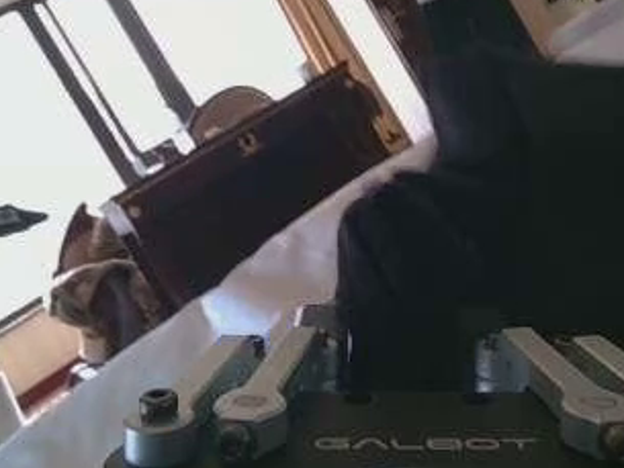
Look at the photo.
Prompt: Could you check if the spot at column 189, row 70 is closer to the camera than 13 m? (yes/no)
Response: yes

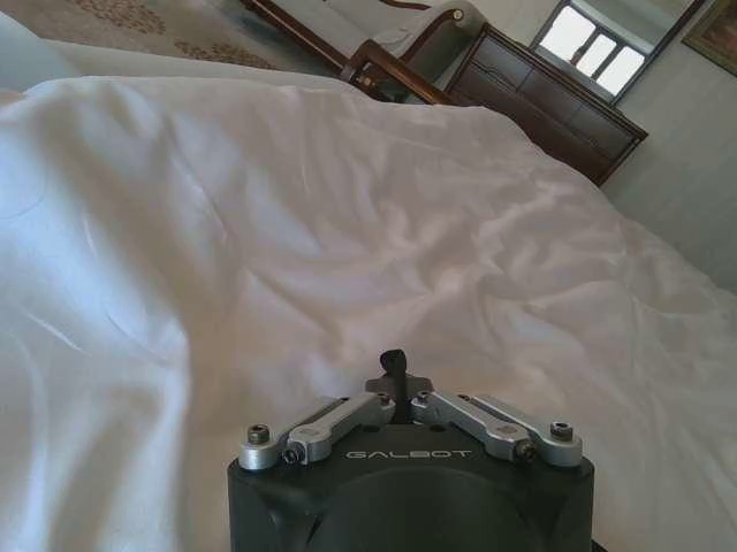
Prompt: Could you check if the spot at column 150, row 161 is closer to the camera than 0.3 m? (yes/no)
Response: yes

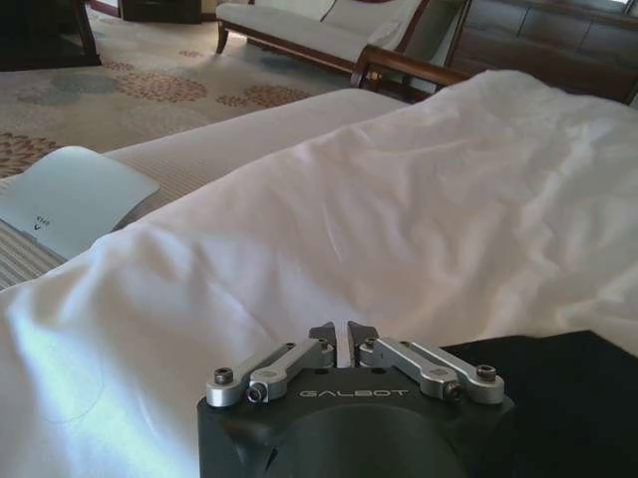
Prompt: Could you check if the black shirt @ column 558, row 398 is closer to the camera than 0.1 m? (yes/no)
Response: no

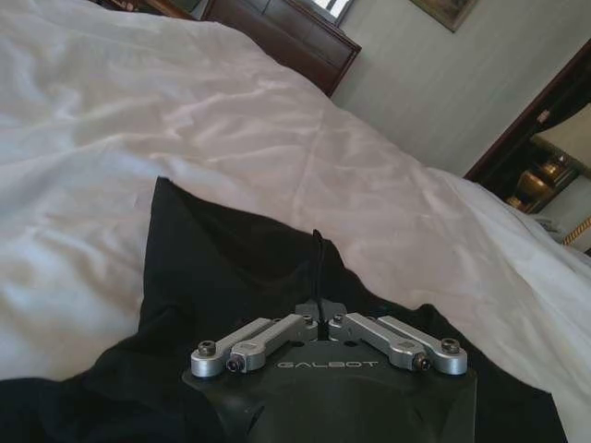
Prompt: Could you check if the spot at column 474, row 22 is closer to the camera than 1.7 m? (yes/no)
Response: no

